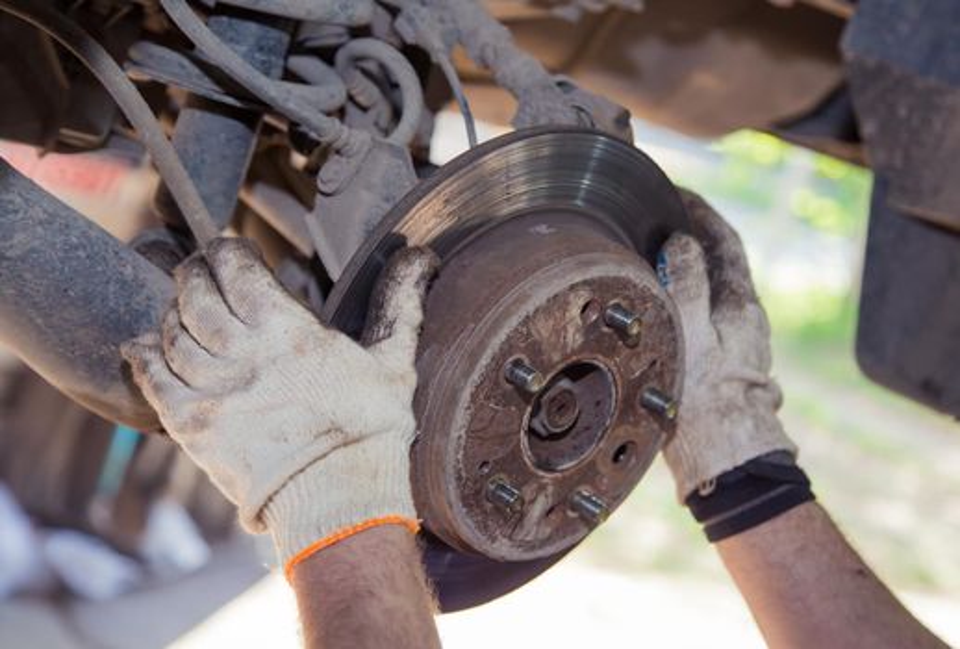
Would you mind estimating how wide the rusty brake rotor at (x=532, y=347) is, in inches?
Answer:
10.0 in
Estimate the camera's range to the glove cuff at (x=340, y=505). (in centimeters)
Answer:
87.9 cm
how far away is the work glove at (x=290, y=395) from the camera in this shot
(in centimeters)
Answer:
87.5 cm
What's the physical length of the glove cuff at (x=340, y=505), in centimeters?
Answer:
7.8 cm
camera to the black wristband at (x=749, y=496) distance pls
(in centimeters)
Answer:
110.1 cm
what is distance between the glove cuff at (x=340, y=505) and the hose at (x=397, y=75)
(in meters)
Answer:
0.267 m
